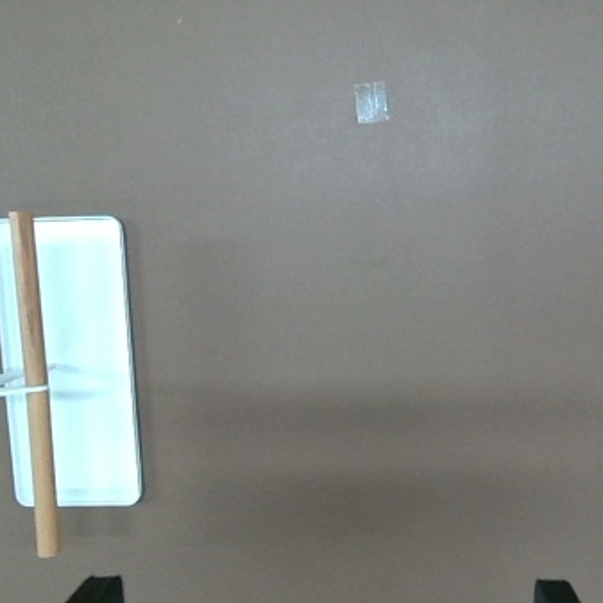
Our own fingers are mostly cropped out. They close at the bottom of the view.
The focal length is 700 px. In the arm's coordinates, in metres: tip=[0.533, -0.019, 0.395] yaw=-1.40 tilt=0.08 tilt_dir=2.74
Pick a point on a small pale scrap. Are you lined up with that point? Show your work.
Small pale scrap: at (373, 106)
Spot straight below the gripper: (383, 331)
Error right in the image: about -0.004 m
Error up in the image: about 0.176 m
Image right, in the arm's axes = (cos(yaw), sin(yaw)) = (cos(-1.40), sin(-1.40)) = (0.170, -0.985)
Image up, in the arm's axes = (-sin(yaw), cos(yaw)) = (0.985, 0.170)
Move = error right * image right + error up * image up = -0.004 * (0.170, -0.985) + 0.176 * (0.985, 0.170) = (0.173, 0.034) m
New position = tip + move = (0.533, -0.019) + (0.173, 0.034) = (0.706, 0.015) m
Length of the move = sqrt(0.173^2 + 0.034^2) = 0.176 m
Lined up (within 0.02 m)? 0.176 >= 0.02, so no
